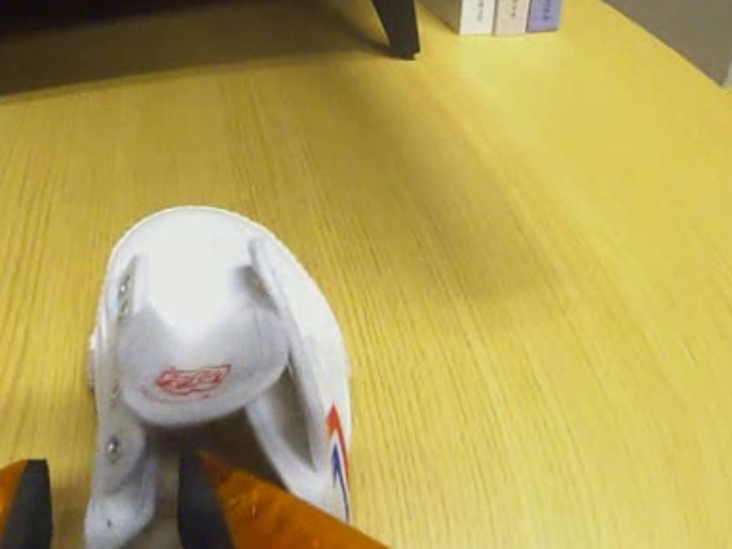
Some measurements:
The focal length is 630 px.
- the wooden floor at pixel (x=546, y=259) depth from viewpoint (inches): 11.7
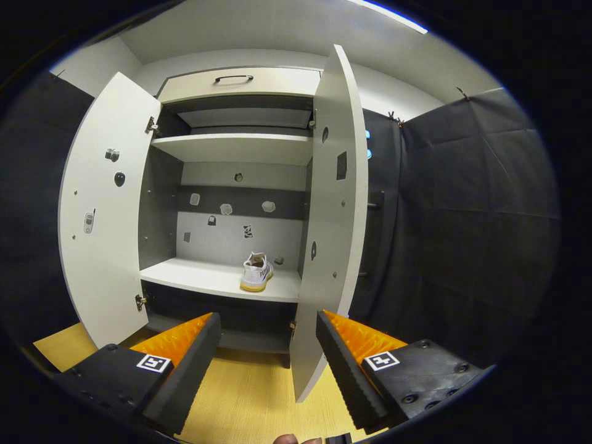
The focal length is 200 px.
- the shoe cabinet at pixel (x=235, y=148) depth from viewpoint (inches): 21.4
